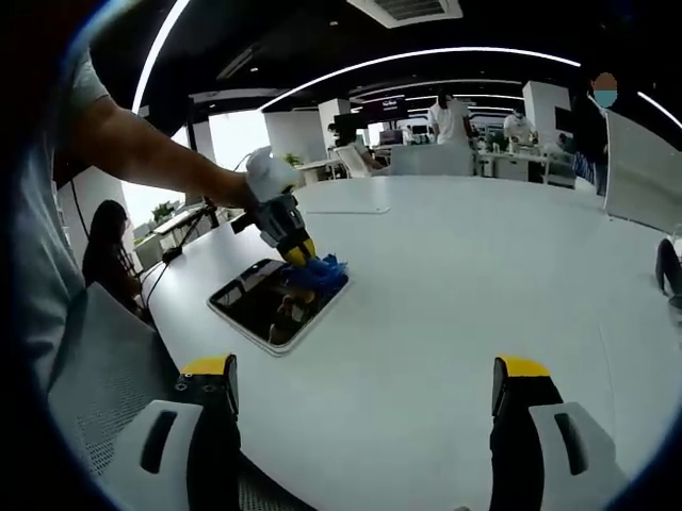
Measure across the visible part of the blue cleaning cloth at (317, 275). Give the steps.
Actual span ≈ 9.3 cm
Edges: (288, 281), (345, 271)
Apparent span = sqrt((345 - 288)^2 + (281 - 271)^2) = 58 px
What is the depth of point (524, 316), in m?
0.201
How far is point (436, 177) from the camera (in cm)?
103.5
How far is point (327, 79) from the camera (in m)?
3.370
